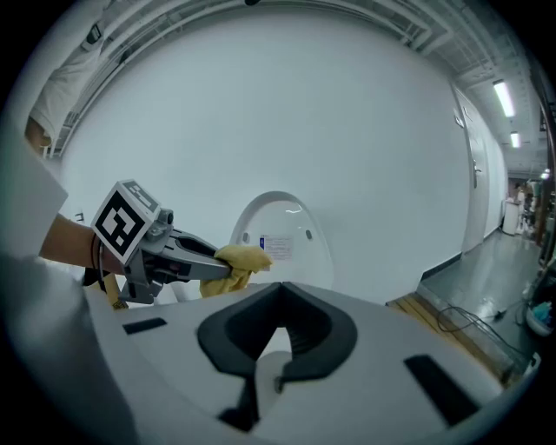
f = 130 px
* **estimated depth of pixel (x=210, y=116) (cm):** 51
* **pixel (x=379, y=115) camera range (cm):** 51
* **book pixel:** not visible
